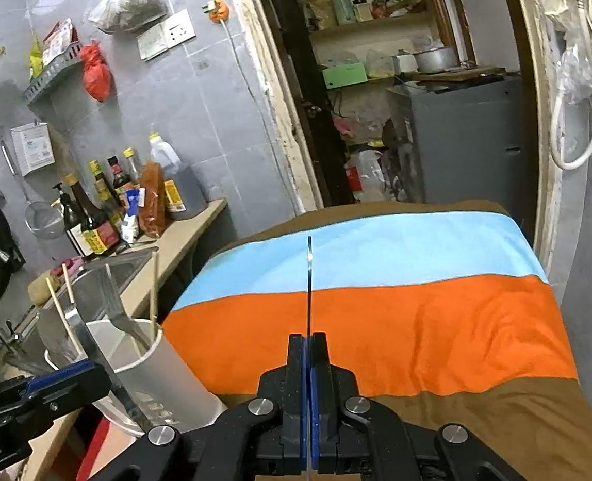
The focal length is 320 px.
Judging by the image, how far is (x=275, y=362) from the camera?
330 mm

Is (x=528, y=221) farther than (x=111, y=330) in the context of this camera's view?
Yes

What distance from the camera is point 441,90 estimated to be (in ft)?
3.121

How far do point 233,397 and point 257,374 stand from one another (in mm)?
37

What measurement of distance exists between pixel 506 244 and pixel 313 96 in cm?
135.1

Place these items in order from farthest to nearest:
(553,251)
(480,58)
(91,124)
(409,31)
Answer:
(409,31)
(480,58)
(91,124)
(553,251)

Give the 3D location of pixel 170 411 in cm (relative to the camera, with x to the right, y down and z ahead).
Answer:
(-11.2, 15.0, 23.7)

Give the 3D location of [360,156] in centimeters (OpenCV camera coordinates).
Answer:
(36.3, -47.5, 172.8)

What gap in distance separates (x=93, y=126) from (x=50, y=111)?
8.74 inches

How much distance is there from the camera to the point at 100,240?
778 mm

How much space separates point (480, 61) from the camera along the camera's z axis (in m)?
1.262

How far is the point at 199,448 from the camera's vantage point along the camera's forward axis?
0.064 metres

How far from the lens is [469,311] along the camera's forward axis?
0.308 metres

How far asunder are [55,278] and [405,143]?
1.392 metres

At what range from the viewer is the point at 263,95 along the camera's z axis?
72.5 cm

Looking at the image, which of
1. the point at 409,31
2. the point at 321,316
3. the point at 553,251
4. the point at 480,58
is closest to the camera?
the point at 321,316

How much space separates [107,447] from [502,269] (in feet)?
1.804

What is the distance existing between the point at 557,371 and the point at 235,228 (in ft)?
2.842

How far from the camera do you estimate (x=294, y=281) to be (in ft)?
1.420

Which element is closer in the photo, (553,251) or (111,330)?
(111,330)

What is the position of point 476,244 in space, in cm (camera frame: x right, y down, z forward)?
(25.2, 0.2, 39.2)

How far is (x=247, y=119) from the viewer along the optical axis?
0.762 m

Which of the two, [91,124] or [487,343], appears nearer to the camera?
[487,343]
